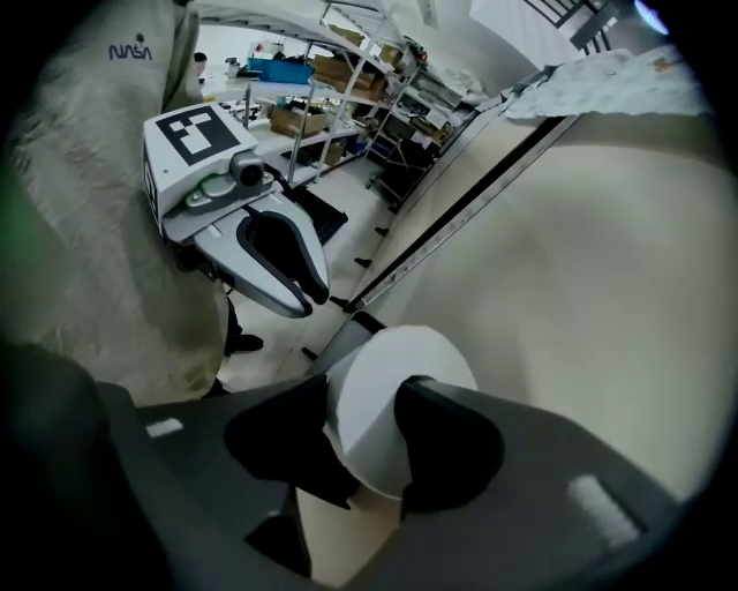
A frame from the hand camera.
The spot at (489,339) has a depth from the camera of 5.4 inches.
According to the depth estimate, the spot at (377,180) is 94.6 inches from the camera.
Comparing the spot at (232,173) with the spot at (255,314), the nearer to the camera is the spot at (232,173).
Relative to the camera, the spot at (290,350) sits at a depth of 42.7 inches.
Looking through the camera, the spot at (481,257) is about 10.0 inches away.
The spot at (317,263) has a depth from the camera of 5.7 inches.
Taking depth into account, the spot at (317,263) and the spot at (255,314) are 47.5 inches apart.
